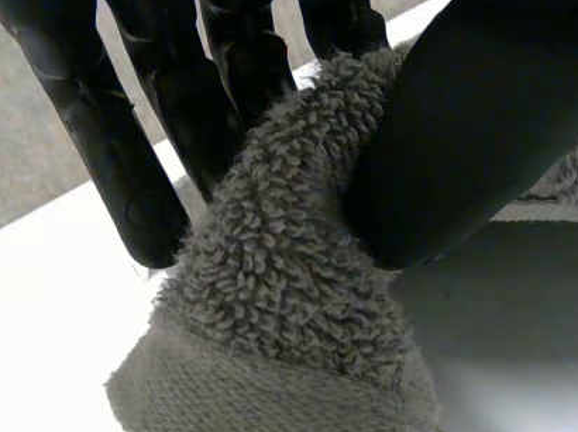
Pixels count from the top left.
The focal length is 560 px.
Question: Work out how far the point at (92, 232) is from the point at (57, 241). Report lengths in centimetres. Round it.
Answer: About 5 centimetres apart.

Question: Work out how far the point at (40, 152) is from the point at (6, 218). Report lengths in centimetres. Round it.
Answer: About 9 centimetres apart.

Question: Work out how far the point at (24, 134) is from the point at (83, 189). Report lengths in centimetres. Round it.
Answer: About 8 centimetres apart.

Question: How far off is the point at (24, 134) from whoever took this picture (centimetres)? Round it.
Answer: I'd estimate 62 centimetres.

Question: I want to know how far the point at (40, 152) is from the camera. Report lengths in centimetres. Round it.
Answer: Roughly 63 centimetres.

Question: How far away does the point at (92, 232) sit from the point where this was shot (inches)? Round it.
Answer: 20 inches or so.

